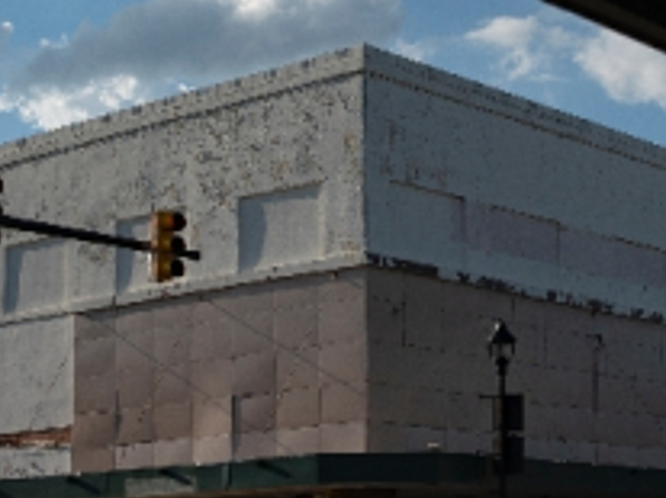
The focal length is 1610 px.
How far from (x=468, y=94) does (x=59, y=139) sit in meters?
9.94

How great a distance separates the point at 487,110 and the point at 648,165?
232 inches

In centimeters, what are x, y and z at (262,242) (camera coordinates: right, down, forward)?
(-141, -13, 3289)

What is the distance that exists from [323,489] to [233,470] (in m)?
1.71

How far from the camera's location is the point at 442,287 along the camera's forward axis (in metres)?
32.2

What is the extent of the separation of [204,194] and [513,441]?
10.0 meters

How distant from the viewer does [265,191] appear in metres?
33.0

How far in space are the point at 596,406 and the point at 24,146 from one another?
1470cm

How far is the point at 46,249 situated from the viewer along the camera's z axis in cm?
3699

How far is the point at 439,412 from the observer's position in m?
31.6

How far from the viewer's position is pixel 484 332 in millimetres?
32723

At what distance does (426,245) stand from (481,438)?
405cm

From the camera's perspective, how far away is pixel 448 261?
1282 inches

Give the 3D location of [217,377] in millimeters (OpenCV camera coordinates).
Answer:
(-2320, 2613, 33082)

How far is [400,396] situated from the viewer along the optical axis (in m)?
30.9

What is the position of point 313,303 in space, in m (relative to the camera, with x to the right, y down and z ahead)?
(-0.35, 1.06, 31.52)

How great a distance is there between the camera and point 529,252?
112 ft

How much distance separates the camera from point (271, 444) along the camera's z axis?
31.7 meters
